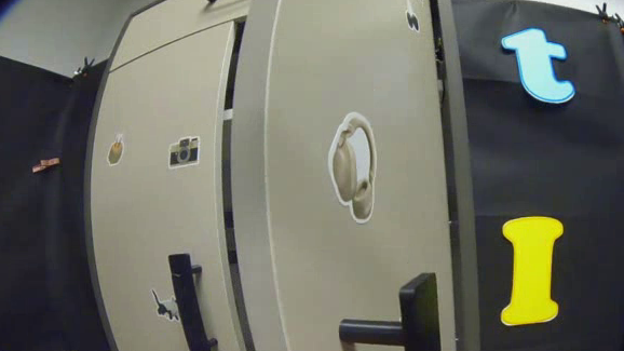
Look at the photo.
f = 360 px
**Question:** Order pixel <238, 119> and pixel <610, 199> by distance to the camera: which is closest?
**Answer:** pixel <238, 119>

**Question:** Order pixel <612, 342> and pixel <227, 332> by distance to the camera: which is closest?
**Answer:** pixel <227, 332>

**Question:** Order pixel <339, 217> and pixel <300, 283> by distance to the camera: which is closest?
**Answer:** pixel <300, 283>

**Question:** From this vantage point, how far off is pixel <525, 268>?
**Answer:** roughly 705 mm

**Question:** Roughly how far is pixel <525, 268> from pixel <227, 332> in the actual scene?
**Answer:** roughly 724 mm

